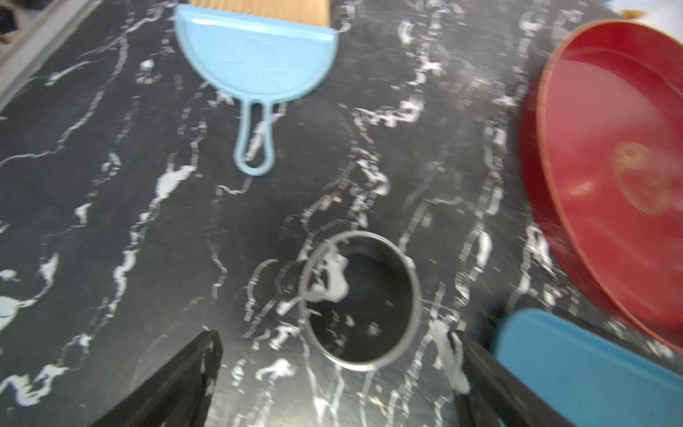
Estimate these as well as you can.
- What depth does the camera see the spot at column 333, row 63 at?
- 205 mm
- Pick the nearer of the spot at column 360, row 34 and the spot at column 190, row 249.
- the spot at column 190, row 249
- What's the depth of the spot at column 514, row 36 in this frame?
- 253 mm
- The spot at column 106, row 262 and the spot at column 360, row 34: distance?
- 253 mm
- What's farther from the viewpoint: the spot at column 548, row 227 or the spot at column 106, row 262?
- the spot at column 548, row 227
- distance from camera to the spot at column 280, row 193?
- 176 mm
